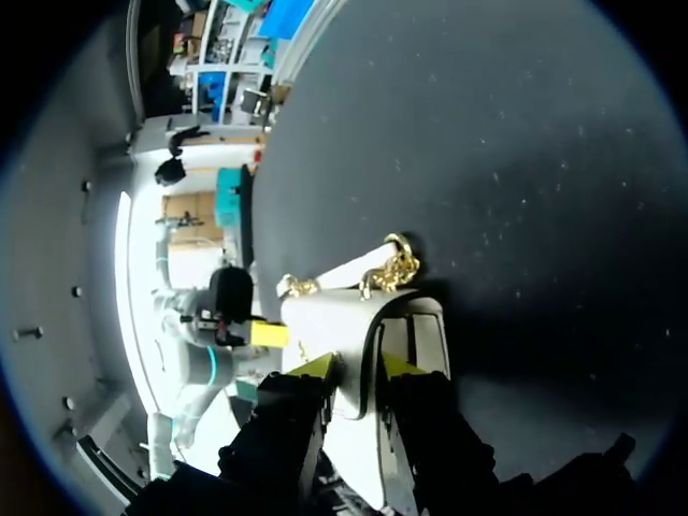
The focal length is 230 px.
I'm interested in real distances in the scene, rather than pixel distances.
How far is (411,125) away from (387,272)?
0.305 feet

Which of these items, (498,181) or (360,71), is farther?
(360,71)

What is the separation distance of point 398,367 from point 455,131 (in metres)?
0.117

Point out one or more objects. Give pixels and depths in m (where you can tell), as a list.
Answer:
- gold chain (392, 270)
- bag (328, 324): 0.131 m

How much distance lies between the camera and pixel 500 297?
0.086 metres

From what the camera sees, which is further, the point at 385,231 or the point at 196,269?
the point at 196,269

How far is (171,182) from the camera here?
77.89 inches

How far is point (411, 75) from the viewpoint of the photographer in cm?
10.9

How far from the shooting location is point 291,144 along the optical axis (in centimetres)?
31.6

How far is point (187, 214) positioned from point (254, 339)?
57.12 inches

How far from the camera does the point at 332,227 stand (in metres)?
0.214

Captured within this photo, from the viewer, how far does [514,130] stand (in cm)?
6.8

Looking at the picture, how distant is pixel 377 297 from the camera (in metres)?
0.115

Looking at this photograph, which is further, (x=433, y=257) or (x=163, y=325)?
(x=163, y=325)

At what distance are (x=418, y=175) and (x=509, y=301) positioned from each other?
83 millimetres

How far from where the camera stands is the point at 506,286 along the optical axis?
84mm

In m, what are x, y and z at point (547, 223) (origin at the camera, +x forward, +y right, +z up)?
(0.065, 0.075, 0.017)

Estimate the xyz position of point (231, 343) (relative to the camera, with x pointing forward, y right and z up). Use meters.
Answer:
(0.250, -0.159, -0.098)
